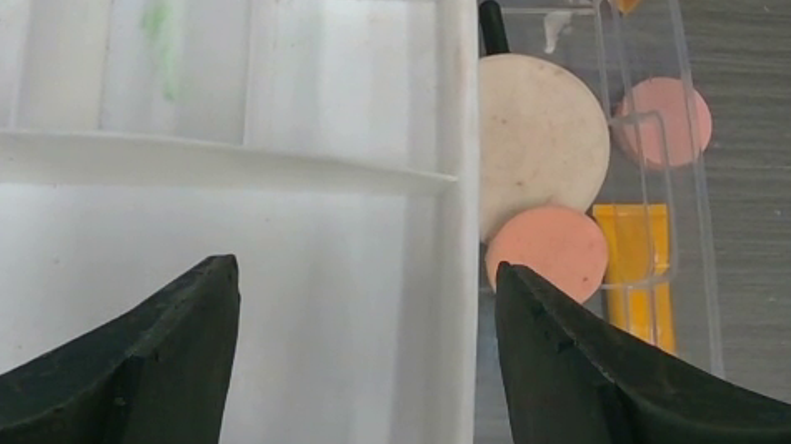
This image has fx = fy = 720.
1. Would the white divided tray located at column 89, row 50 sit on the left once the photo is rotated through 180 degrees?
no
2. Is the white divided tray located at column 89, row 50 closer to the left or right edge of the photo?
left
